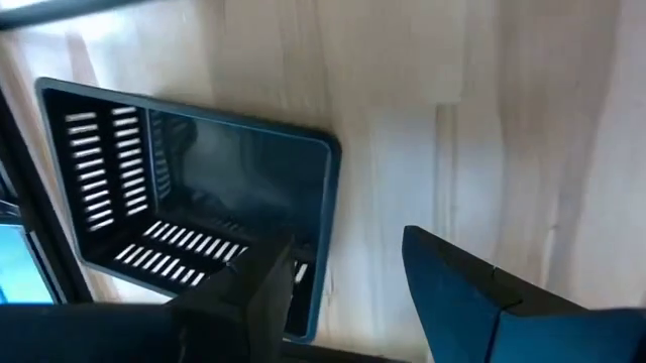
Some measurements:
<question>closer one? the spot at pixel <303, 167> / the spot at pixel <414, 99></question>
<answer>the spot at pixel <414, 99></answer>
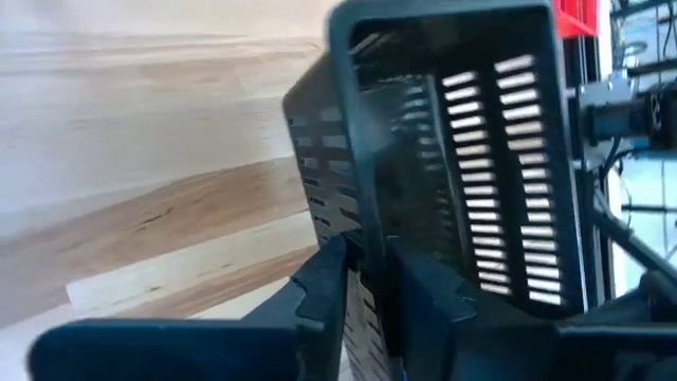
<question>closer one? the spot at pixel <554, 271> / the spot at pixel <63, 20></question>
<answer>the spot at pixel <554, 271></answer>
